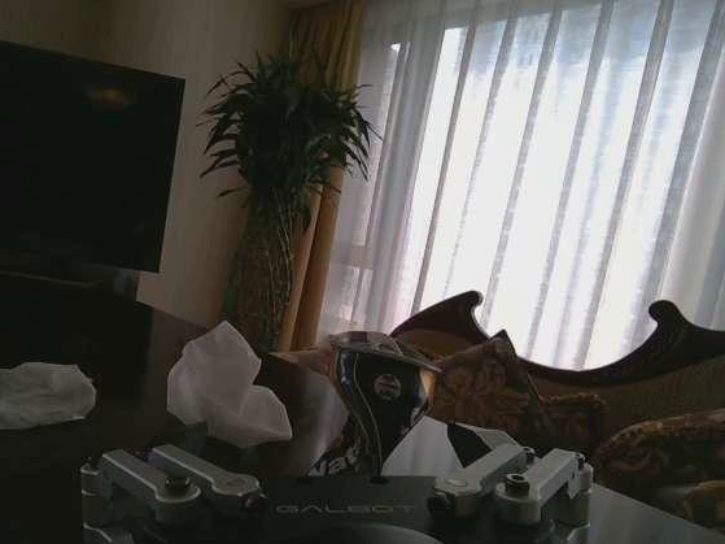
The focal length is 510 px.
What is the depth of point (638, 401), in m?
1.34
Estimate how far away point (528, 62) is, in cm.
219.7
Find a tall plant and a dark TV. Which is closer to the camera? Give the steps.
Tall plant: pixel (285, 129), depth ≈ 203.0 cm
Dark TV: pixel (34, 152), depth ≈ 228.9 cm
Compare the depths: 203.0 < 228.9
Closer: tall plant
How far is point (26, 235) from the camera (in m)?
2.35
